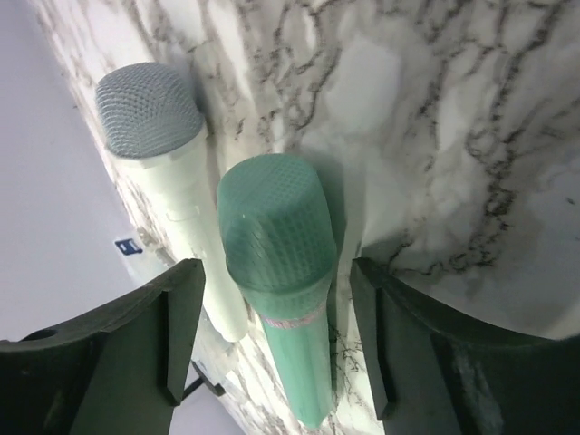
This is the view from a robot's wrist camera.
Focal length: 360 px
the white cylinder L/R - Left.
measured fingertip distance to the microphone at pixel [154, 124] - 8 centimetres.
